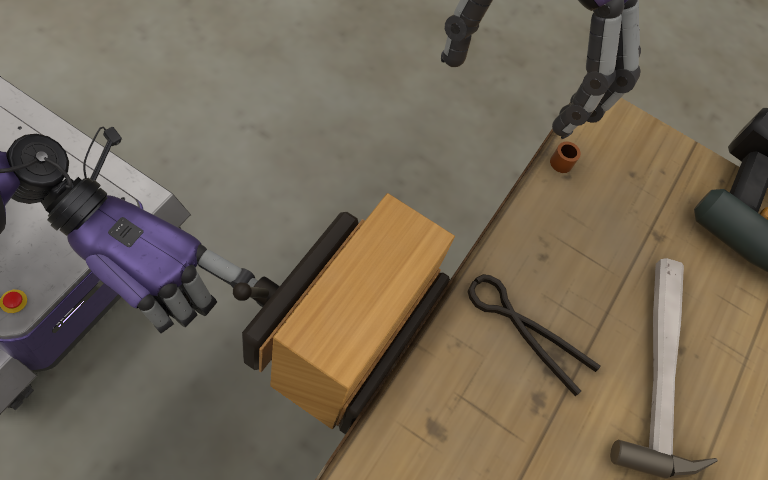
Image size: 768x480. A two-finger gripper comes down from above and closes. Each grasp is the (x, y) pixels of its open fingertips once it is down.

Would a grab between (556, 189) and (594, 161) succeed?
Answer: No

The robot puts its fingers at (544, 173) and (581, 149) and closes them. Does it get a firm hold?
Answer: Yes

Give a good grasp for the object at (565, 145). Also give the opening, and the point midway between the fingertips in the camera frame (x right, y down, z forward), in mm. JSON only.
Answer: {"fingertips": [[546, 150], [579, 171]], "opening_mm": 54, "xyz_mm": [254, -113, 1044]}

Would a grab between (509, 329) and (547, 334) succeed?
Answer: No

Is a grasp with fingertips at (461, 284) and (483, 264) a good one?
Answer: No

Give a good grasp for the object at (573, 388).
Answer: [[516, 345], [539, 319]]

